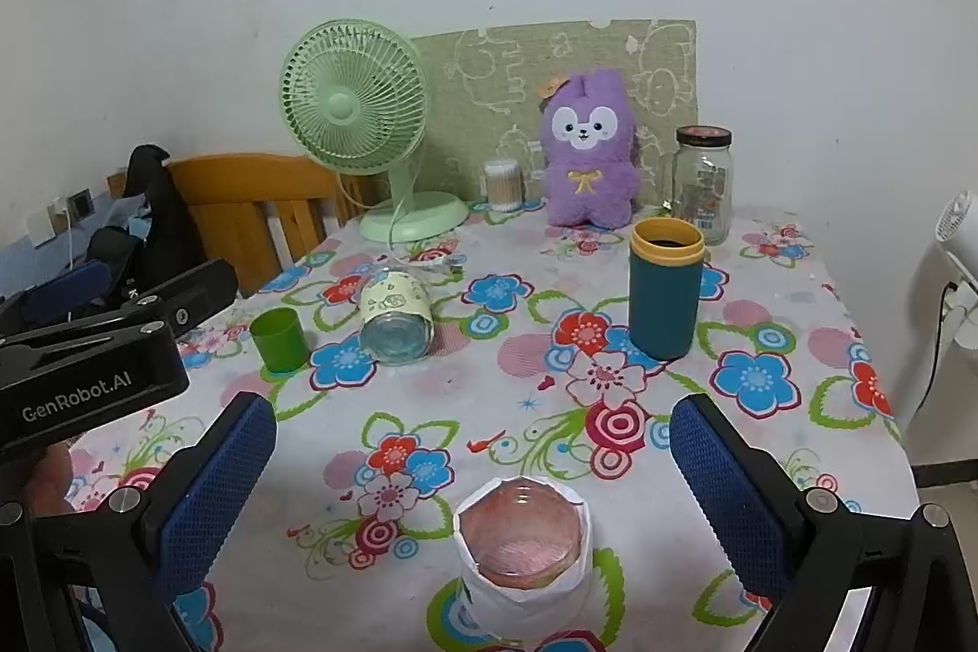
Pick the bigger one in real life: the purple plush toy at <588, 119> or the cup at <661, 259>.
purple plush toy
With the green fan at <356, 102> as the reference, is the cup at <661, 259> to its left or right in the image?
right
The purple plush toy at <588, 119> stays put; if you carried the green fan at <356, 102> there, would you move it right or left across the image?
right
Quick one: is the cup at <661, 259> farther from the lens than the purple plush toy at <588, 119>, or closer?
closer
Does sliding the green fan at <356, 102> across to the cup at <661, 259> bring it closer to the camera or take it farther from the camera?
closer
